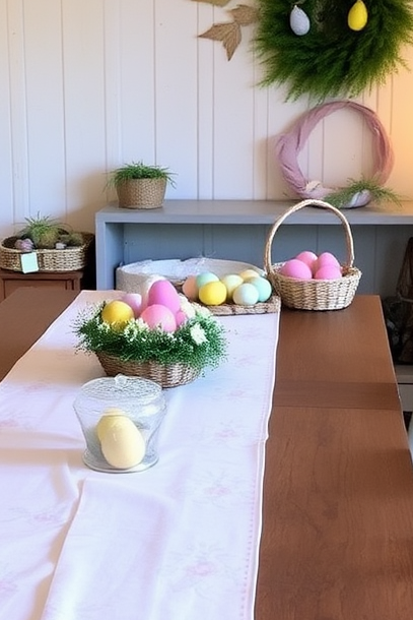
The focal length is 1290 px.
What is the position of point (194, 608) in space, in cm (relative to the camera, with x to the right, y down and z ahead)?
(-1, 36, 155)

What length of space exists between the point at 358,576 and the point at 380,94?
11.3ft

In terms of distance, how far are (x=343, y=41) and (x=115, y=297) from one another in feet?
6.28

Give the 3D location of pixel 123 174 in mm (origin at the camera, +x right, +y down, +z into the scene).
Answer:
(-307, -500, 4749)

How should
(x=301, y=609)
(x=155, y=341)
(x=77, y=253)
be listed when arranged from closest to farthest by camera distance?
(x=301, y=609) → (x=155, y=341) → (x=77, y=253)

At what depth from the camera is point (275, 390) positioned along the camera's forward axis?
8.15 feet

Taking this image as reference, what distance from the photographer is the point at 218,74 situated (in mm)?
4903

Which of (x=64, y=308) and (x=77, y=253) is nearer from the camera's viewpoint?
(x=64, y=308)

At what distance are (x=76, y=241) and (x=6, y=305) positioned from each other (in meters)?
1.55

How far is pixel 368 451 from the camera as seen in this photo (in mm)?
2143

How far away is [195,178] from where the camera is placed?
4.98m

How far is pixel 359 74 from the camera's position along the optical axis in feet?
15.7

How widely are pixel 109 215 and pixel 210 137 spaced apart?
23.1 inches

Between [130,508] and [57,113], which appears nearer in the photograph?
[130,508]

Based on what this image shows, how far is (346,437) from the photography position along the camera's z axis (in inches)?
87.2

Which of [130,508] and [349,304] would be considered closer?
[130,508]

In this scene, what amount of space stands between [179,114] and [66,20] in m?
0.56

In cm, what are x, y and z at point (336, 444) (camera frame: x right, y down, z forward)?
(22, 22, 218)

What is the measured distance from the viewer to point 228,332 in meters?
2.89

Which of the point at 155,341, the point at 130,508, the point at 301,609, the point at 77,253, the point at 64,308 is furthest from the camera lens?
the point at 77,253

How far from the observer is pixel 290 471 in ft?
6.69

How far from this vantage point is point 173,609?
5.08 feet

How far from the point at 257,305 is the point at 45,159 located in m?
2.21
